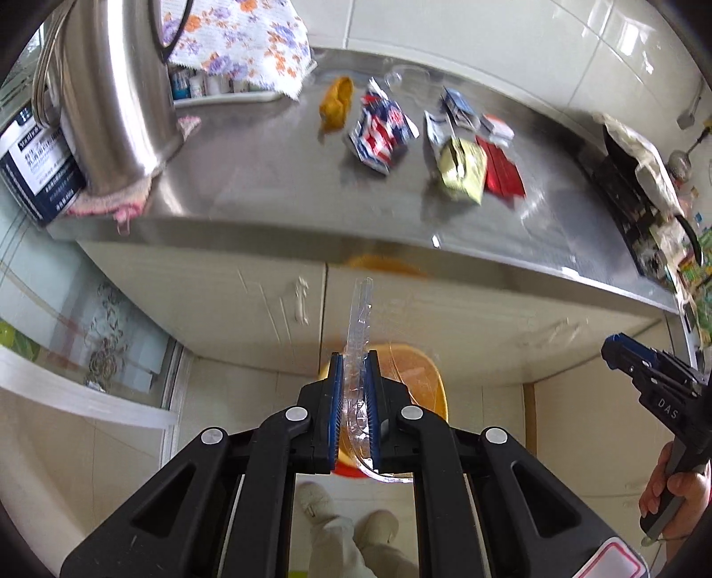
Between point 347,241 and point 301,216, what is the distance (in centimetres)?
4.4

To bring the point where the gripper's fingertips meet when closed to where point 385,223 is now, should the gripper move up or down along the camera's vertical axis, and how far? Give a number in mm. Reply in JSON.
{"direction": "up", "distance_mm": 94}

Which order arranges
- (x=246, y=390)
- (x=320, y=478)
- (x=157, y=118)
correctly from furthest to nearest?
(x=246, y=390)
(x=320, y=478)
(x=157, y=118)

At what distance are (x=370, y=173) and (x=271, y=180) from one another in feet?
0.323

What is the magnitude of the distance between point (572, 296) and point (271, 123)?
0.450 metres

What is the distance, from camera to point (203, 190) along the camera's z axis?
0.730 feet

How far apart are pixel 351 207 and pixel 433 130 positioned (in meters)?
0.211

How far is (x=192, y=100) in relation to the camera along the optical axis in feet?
0.982

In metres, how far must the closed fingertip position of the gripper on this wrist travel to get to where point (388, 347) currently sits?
0.365

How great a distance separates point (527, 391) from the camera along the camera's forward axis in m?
0.929

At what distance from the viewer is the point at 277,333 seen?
0.498 meters

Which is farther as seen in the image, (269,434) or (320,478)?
(320,478)

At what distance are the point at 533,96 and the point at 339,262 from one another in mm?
685

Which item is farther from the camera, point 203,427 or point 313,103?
point 203,427

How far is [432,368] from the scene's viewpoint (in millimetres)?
470

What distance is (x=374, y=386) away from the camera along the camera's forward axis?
0.301 feet

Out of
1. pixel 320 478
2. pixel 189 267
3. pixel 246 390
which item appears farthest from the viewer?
pixel 246 390

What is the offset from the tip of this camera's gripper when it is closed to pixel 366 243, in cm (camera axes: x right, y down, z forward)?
(1.1, -7.6, 9.5)

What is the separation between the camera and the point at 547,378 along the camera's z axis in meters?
0.834

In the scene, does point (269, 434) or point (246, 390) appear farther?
point (246, 390)

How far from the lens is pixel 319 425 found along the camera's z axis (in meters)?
0.073

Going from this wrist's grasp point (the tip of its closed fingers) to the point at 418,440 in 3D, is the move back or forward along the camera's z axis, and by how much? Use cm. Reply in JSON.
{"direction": "back", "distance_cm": 6.3}

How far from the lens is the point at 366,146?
0.245m

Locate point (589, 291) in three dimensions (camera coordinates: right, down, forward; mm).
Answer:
(302, -2, 254)

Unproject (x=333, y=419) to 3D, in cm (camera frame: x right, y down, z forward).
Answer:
(-0.6, 3.8, 7.6)

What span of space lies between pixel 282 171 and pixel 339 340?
1.099ft

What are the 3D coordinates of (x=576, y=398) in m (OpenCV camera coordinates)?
(0.772, 0.371, 0.663)
